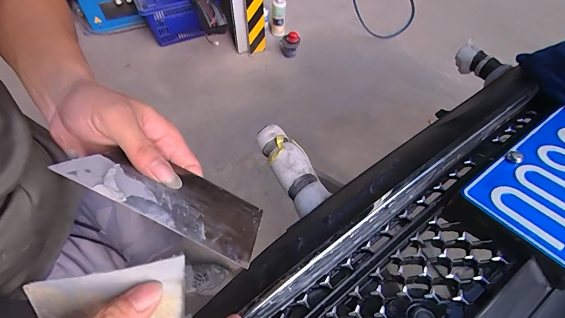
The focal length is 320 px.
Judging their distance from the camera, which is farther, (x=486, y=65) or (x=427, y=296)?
(x=486, y=65)

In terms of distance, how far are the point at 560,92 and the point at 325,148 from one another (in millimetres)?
979

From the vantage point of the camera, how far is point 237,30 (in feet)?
4.98

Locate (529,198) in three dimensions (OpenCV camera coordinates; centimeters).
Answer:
(31.1, 5.0, 40.8)

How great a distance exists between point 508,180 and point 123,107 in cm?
46.6

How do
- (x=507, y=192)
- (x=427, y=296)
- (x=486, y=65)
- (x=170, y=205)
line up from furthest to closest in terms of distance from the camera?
(x=486, y=65)
(x=507, y=192)
(x=427, y=296)
(x=170, y=205)

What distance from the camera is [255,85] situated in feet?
4.98

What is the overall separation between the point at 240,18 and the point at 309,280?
52.78 inches

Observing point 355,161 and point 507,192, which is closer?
point 507,192

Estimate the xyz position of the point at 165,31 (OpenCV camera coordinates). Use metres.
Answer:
(-0.576, -0.632, 1.595)

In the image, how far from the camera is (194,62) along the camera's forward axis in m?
1.62

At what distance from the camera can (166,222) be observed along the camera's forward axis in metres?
0.22

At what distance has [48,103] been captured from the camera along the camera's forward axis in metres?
0.27

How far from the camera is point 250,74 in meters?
1.56

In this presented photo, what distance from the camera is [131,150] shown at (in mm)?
243

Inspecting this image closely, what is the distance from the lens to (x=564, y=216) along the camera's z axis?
0.39m

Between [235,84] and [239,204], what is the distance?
1.33 m

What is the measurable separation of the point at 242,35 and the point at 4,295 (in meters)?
1.43

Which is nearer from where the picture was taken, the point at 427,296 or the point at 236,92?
the point at 427,296

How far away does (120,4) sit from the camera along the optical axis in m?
1.60

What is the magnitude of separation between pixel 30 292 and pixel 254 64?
1.47 metres

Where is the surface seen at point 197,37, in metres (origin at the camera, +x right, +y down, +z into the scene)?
(-0.437, -0.626, 1.657)

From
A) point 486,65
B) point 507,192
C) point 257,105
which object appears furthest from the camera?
point 257,105
